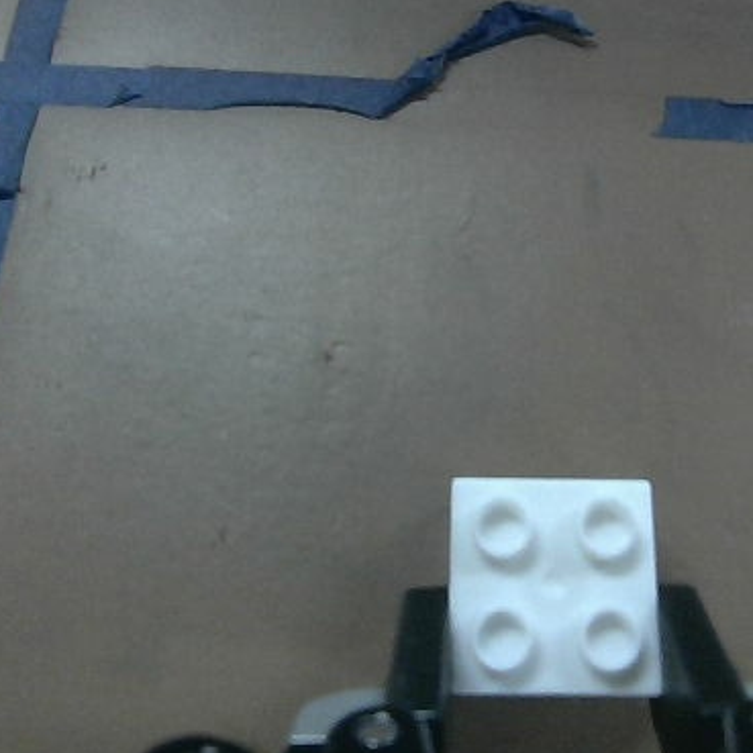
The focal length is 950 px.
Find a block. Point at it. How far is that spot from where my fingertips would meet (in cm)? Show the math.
Where the fingertips would meet: at (549, 647), depth ≈ 16.0 cm
Block: at (549, 556), depth ≈ 15.0 cm
Ahead = object depth - fingertip depth = 15.0 - 16.0 = -1.0 cm
Right of the fingertips ≈ -0.1 cm
Down from the fingertips ≈ -1.8 cm
Straight-line distance = sqrt(ahead^2 + right^2 + down^2) = sqrt((-1.0)^2 + (-0.1)^2 + (-1.8)^2) = 2.1 cm
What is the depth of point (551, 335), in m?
0.183
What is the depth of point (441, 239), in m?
0.190
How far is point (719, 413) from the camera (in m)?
0.178
